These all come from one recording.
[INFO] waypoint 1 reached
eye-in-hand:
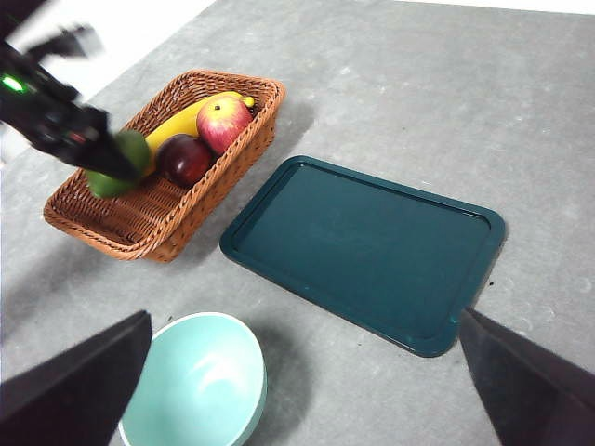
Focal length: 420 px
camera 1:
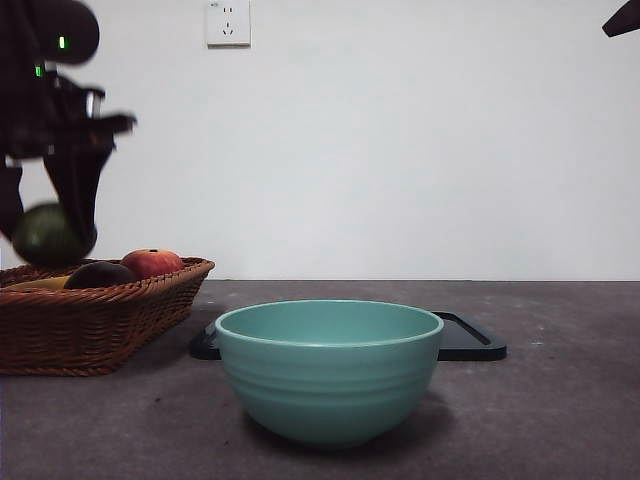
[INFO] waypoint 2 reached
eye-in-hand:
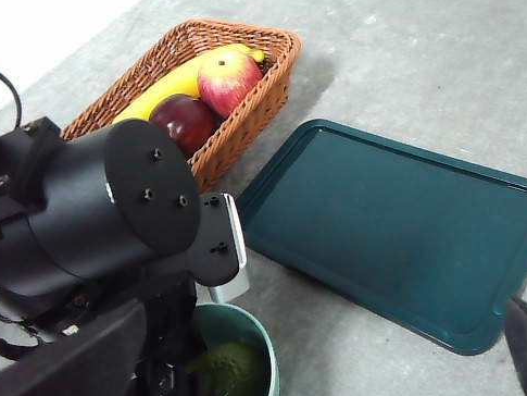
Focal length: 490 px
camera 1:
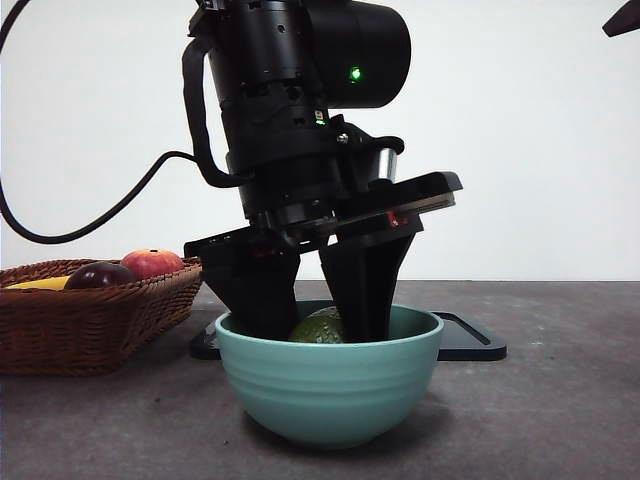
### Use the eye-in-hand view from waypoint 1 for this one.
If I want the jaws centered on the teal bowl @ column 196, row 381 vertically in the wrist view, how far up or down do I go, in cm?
19.9 centimetres down

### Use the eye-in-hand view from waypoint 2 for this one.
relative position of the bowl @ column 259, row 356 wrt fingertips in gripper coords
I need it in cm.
4.5 centimetres left, 15.5 centimetres down and 17.4 centimetres forward

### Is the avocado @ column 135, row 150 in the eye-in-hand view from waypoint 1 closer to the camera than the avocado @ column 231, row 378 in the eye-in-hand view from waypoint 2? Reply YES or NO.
NO

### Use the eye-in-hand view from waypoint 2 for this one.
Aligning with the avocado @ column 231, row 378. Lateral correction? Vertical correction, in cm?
6.1 centimetres left and 15.5 centimetres down

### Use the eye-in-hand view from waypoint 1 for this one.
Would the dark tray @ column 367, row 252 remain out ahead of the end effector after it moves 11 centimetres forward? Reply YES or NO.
YES

